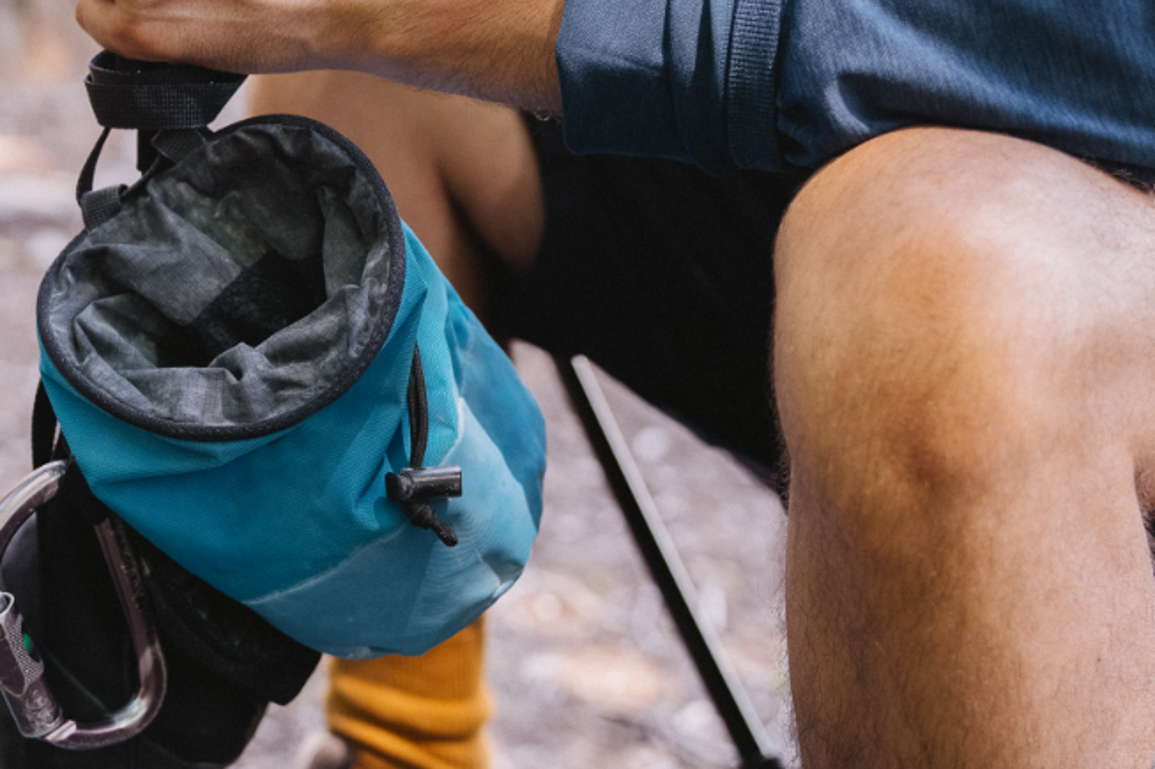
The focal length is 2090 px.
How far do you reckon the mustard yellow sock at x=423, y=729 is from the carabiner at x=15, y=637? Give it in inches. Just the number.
10.5
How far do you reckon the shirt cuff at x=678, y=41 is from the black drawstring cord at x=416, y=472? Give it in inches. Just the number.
7.8
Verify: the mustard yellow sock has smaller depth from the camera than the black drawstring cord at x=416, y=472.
no
